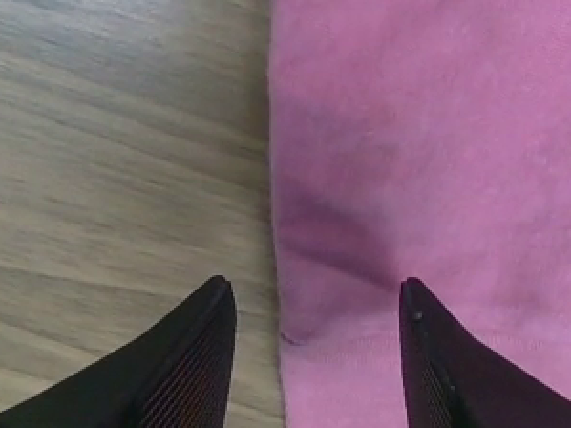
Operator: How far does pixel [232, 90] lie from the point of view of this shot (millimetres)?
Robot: Its depth is about 144 mm.
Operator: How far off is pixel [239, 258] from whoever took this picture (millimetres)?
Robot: It's about 165 mm away.
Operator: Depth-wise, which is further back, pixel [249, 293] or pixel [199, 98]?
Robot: Pixel [249, 293] is deeper.
